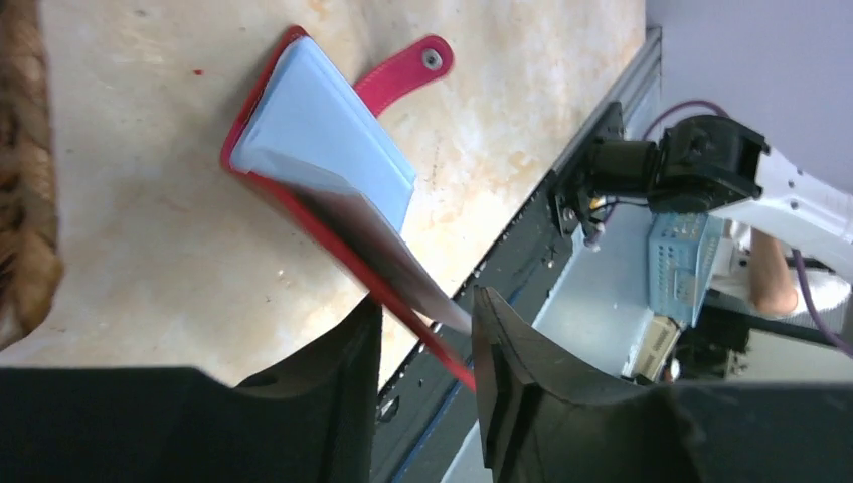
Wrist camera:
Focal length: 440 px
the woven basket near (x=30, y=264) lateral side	left
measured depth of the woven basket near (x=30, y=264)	7.5 cm
